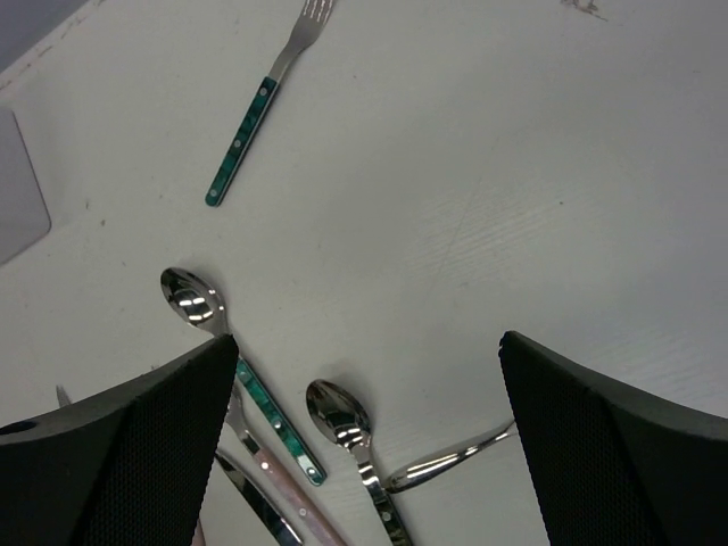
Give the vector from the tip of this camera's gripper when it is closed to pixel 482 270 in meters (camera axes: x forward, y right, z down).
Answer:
(0.165, 0.079, -0.025)

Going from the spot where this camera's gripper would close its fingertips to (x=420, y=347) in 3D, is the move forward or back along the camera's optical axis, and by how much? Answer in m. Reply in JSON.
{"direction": "forward", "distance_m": 0.178}

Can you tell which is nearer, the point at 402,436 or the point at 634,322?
the point at 634,322

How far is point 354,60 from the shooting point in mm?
346

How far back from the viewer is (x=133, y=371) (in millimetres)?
407

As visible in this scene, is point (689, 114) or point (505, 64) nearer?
point (689, 114)

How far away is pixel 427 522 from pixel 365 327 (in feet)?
0.489

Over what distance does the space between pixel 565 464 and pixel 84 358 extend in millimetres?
458

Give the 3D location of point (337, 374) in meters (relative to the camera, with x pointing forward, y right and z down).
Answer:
(0.347, -0.028, 0.073)

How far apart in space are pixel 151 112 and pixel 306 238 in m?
0.198

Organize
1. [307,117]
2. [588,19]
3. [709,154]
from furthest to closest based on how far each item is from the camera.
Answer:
[307,117] > [588,19] > [709,154]

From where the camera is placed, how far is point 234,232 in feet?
1.235

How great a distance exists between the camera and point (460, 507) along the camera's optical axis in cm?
31.6

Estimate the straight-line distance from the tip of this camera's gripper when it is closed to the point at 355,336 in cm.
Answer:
19.5

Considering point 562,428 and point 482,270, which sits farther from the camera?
point 482,270

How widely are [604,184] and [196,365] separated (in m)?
0.278

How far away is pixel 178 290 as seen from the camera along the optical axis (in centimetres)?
36.1

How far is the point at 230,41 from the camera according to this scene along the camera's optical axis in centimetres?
38.1

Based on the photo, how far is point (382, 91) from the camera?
339 mm

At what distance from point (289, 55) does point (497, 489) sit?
1.198 feet

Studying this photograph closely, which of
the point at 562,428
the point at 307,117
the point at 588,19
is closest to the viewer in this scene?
the point at 562,428

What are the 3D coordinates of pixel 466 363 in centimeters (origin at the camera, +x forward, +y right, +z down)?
(31.7, 6.6, 5.9)

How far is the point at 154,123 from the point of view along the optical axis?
1.326 ft

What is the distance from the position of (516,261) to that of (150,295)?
31.6cm

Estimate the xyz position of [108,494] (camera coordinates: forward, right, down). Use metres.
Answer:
(0.077, -0.046, 0.037)

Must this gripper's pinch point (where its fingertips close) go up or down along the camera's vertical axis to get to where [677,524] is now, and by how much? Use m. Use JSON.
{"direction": "down", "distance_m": 0.019}

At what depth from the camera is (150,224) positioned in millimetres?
403
